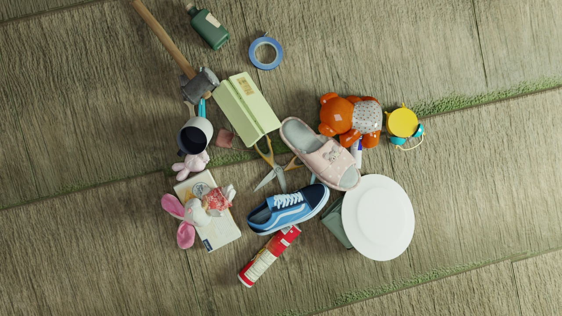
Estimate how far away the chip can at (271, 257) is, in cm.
113.8
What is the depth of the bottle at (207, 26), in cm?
108.1
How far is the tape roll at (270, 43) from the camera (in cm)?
112.0
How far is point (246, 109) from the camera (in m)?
1.057
